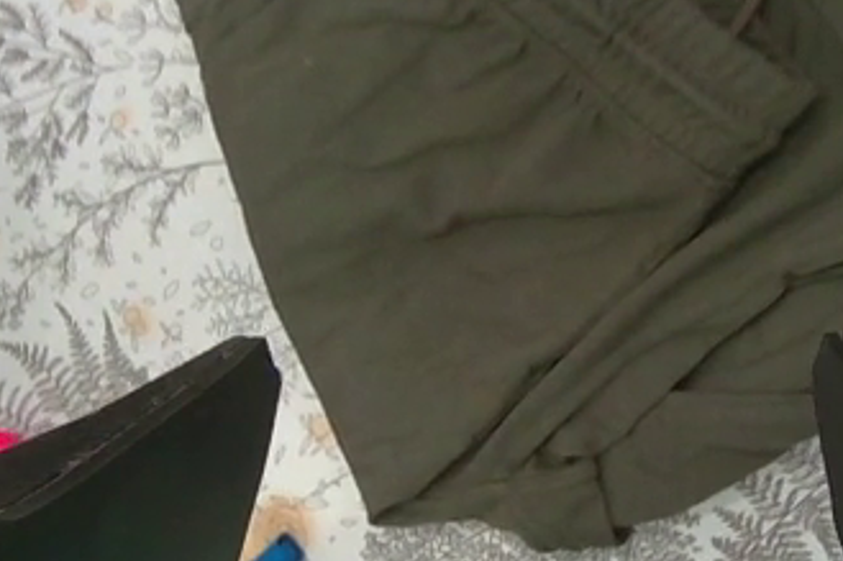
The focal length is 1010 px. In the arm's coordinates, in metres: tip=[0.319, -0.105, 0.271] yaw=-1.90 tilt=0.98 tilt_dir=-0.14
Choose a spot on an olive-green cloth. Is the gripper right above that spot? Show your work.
Olive-green cloth: pixel (564, 219)
Where the gripper would land: (721, 333)
Error right in the picture ≈ -0.059 m
Error up in the picture ≈ 0.044 m
Picture right, in the arm's axes = (cos(yaw), sin(yaw)) = (cos(-1.90), sin(-1.90)) = (-0.323, -0.946)
Picture up, in the arm's axes = (-sin(yaw), cos(yaw)) = (0.946, -0.323)
Move = error right × picture right + error up × picture up = -0.059 × (-0.323, -0.946) + 0.044 × (0.946, -0.323) = (0.061, 0.042) m
New position = tip + move = (0.319, -0.105) + (0.061, 0.042) = (0.380, -0.063) m
Distance to move = √(0.061² + 0.042²) = 0.074 m
Lined up (within 0.02 m)? 0.074 ≥ 0.02, so no
